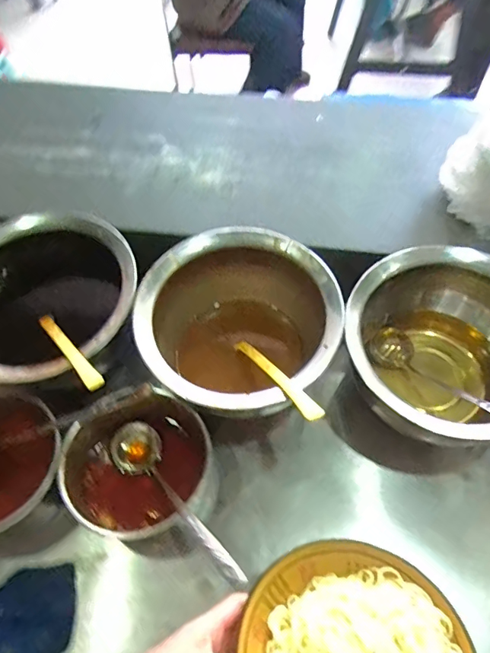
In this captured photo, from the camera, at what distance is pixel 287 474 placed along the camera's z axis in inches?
25.04

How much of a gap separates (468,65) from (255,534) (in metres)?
1.936

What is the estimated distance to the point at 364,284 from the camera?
613 mm

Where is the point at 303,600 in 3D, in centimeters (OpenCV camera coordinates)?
(4.7, 22.3, 38.7)

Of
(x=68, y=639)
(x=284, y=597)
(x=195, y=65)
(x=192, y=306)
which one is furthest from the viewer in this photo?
(x=195, y=65)

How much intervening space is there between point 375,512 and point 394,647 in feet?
0.948

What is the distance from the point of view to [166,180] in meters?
0.735

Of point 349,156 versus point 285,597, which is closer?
point 285,597

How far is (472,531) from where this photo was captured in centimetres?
59.5

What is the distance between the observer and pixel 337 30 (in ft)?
7.946

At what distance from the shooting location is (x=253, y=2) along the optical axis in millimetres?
1759

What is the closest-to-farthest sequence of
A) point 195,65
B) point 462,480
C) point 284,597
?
point 284,597 < point 462,480 < point 195,65

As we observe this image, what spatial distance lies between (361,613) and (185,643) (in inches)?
5.31

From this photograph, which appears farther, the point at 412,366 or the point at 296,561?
the point at 412,366

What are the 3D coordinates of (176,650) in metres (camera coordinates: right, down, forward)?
(-0.048, 0.228, 0.335)

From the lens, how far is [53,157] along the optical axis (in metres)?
0.803

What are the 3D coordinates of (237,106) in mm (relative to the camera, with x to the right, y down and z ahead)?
(-14, -397, 862)

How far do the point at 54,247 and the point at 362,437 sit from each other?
540mm

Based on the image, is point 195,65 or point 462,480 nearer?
point 462,480

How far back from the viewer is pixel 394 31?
1.879 metres

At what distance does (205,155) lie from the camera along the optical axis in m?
0.765

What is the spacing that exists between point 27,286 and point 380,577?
0.657m

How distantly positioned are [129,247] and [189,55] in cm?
162.2
